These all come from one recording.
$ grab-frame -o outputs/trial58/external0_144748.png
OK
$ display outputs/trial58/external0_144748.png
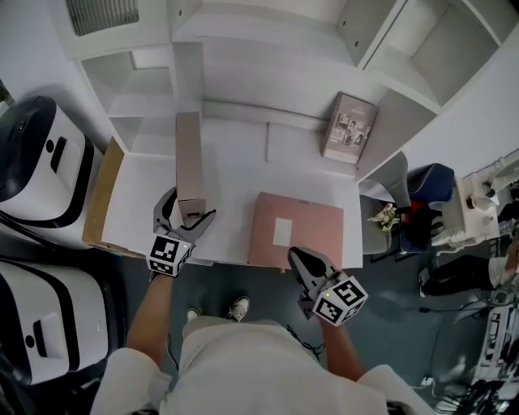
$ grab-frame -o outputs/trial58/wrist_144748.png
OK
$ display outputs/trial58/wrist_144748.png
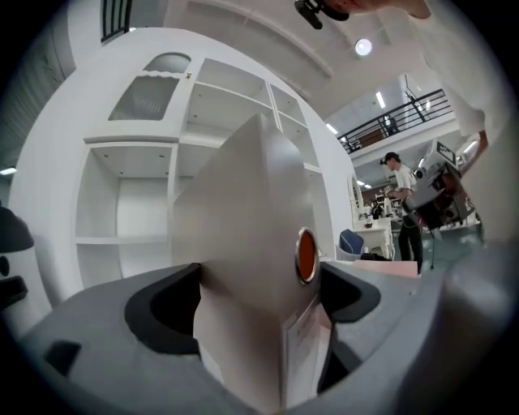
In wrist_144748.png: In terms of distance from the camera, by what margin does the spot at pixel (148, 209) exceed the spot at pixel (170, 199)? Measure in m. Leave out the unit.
0.14

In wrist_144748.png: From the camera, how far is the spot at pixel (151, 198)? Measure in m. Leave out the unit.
0.40

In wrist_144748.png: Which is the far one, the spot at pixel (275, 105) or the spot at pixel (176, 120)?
spot at pixel (275, 105)

